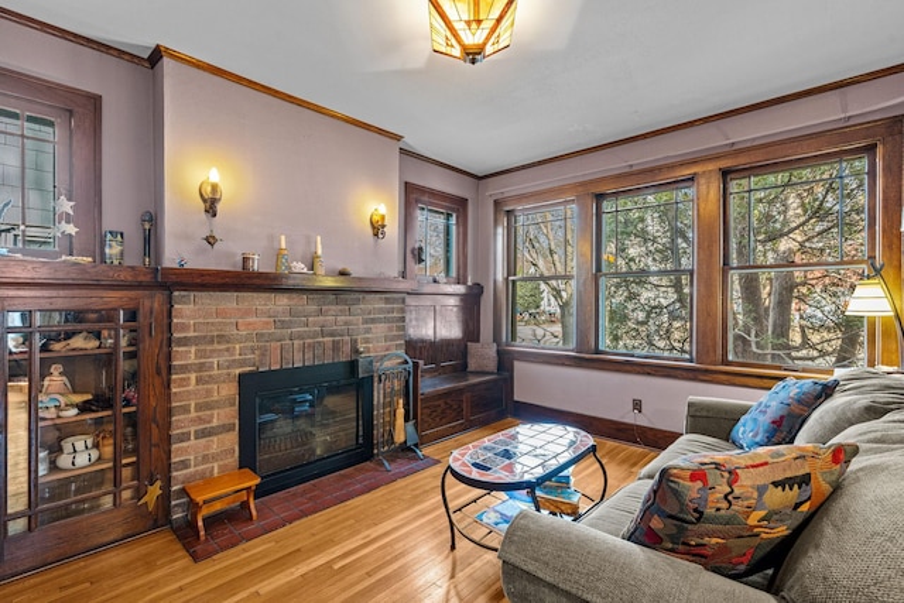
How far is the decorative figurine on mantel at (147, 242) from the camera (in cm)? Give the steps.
Endpoints: (147, 210), (147, 266)
Real span ≈ 33.3 cm
Span in the image = 266 - 210 = 56 px
Focal length ≈ 430 px
Depth = focal length · real span / span in the image = 430 · 33.3 / 56 = 255.7 cm
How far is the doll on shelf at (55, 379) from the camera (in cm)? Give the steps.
Endpoints: (41, 390), (73, 390)
Real span ≈ 16.3 cm
Span in the image = 73 - 41 = 32 px
Depth = focal length · real span / span in the image = 430 · 16.3 / 32 = 219.0 cm
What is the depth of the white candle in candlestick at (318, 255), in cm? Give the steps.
Endpoints: (316, 235), (320, 275)
Real span ≈ 29.3 cm
Span in the image = √((320 - 316)² + (275 - 235)²) = 40 px
Depth = focal length · real span / span in the image = 430 · 29.3 / 40 = 315.0 cm
